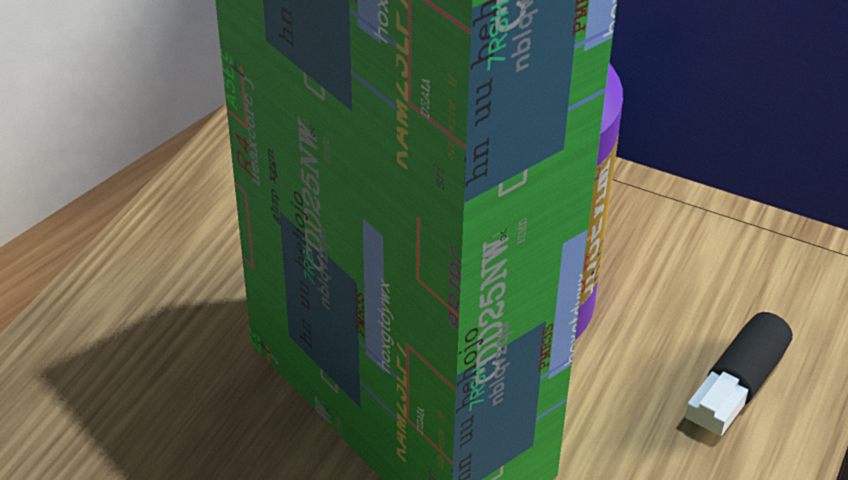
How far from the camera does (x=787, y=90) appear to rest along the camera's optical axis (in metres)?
0.783

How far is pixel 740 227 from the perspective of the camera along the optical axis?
478 mm

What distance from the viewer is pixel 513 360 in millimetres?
349

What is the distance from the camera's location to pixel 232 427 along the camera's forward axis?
41.4 centimetres

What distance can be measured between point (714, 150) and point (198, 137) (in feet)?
1.368

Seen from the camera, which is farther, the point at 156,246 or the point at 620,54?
the point at 620,54

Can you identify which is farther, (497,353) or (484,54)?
(497,353)

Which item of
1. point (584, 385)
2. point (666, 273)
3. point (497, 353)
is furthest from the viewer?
point (666, 273)

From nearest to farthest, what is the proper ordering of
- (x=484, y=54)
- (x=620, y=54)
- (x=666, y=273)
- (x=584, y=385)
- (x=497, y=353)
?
(x=484, y=54), (x=497, y=353), (x=584, y=385), (x=666, y=273), (x=620, y=54)

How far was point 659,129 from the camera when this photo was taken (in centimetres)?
86.3

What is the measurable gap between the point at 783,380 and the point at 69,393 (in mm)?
211

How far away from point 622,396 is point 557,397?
55 mm

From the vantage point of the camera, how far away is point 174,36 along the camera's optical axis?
0.969 m

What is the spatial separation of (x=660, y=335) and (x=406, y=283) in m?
0.133

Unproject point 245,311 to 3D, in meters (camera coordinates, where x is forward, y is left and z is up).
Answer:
(0.447, 0.055, -0.022)

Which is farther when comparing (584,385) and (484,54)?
(584,385)

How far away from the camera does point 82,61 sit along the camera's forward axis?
913 millimetres

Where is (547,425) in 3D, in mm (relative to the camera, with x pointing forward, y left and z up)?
(380, -33, -49)

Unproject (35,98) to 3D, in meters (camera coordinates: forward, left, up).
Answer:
(0.896, 0.242, 0.088)

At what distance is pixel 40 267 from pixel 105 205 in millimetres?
67

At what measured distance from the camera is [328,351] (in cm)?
39.1

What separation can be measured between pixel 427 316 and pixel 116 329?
14.3 centimetres

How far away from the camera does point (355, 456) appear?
40.7 centimetres
